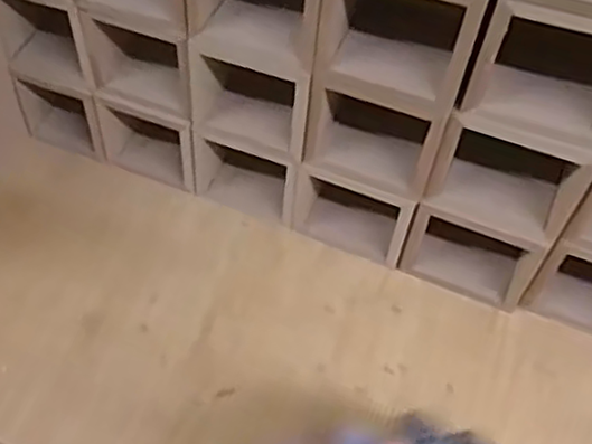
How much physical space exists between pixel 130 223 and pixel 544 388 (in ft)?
0.774

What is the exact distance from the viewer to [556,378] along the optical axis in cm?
39.1

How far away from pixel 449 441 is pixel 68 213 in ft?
0.853

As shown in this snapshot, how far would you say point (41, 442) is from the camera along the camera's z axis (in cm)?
35.2

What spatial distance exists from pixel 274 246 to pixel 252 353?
0.223 ft

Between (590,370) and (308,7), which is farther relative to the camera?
(590,370)

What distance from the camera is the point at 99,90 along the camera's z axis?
0.404 m

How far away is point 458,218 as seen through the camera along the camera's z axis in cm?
37.5

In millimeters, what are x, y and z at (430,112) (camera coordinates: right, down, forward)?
(55, -47, 330)

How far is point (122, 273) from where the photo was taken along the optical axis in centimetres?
41.0

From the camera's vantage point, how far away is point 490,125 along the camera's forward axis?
1.078 ft

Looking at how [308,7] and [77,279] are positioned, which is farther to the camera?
[77,279]

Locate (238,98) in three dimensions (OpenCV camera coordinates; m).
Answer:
(-0.032, -0.066, 0.396)

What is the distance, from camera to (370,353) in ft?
1.281

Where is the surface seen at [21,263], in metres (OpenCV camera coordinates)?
(-0.157, 0.024, 0.406)

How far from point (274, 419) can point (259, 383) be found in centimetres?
2.0

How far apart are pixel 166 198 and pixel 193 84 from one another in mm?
95

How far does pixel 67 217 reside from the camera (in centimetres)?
43.4

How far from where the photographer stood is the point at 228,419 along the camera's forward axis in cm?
36.4

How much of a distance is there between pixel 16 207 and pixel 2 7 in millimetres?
119
